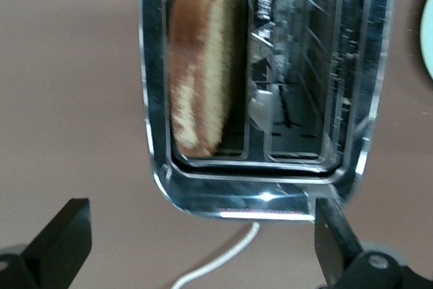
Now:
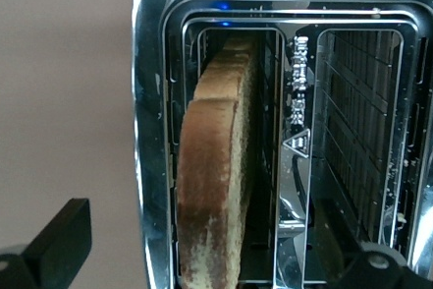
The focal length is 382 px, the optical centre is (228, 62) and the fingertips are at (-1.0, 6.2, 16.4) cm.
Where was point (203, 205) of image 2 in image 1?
[187, 56]
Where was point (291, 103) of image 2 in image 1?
[257, 1]
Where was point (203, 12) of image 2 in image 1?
out of view
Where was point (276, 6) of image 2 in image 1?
out of view
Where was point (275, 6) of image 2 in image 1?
out of view
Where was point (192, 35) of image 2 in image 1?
out of view
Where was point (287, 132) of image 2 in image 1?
[254, 24]
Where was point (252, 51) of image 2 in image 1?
out of view
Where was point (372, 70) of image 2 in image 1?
out of view
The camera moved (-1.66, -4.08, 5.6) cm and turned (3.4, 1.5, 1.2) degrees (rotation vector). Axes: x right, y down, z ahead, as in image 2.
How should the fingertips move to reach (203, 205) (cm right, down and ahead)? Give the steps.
Match in image 1: (187, 56)
Lens distortion: small
Without the rotation = (187, 56) rotated by (-3.4, -1.5, -1.2) degrees = (177, 80)
Disparity in y = 80 − 205 = -125 px
Pixels from centre = 80 − 62 = 18 px
Depth = (focal length × move down − pixels from centre × move ahead) ÷ disparity = (382 × (-4.08) − 18 × 5.6) ÷ (-125) = (-1558.56 − 100.8) ÷ (-125) = -1659.36 ÷ (-125) = 13.3 cm
Right of the camera = (x − centre x) × depth ÷ focal length = (203 − 228) × 13.3 ÷ 382 = -0.9 cm
Down from the camera = (y − centre y) × depth ÷ focal length = (205 − 62) × 13.3 ÷ 382 = 5.0 cm
From the fingertips = (right, down, depth) − fingertips = (-0.9, 5.0, 13.3) − (-1.0, 6.2, 16.4) = (0.1, -1.2, -3.1) cm
Is that point where the fingertips would close? maybe
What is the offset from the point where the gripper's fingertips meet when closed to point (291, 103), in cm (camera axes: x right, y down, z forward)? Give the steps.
Match in image 1: (257, 1)
Lens distortion: small
Without the rotation = (257, 1) rotated by (-3.4, -1.5, -1.2) degrees = (246, 24)
Disparity in y = 24 − 103 = -79 px
Pixels from centre = 24 − 62 = -38 px
Depth = (focal length × move down − pixels from centre × move ahead) ÷ disparity = (382 × (-4.08) − (-38) × 5.6) ÷ (-79) = (-1558.56 − (-212.8)) ÷ (-79) = -1345.76 ÷ (-79) = 17.0 cm
Right of the camera = (x − centre x) × depth ÷ focal length = (291 − 228) × 17.0 ÷ 382 = 2.8 cm
Down from the camera = (y − centre y) × depth ÷ focal length = (103 − 62) × 17.0 ÷ 382 = 1.8 cm
From the fingertips = (right, down, depth) − fingertips = (2.8, 1.8, 17.0) − (-1.0, 6.2, 16.4) = (3.8, -4.4, 0.6) cm
Is that point where the fingertips would close? no
